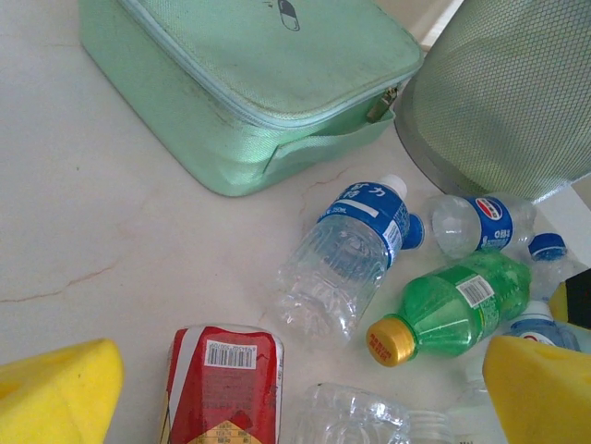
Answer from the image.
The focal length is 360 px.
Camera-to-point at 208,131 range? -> Around 245 millimeters.
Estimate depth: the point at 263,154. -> Around 255 millimeters.
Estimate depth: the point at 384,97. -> Around 320 millimeters.
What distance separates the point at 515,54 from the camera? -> Around 301 millimeters.
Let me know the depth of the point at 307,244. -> Around 243 millimeters.
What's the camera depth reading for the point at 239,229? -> Around 279 millimeters.
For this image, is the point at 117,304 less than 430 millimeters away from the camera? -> Yes.
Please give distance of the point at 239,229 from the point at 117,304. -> Around 99 millimeters.
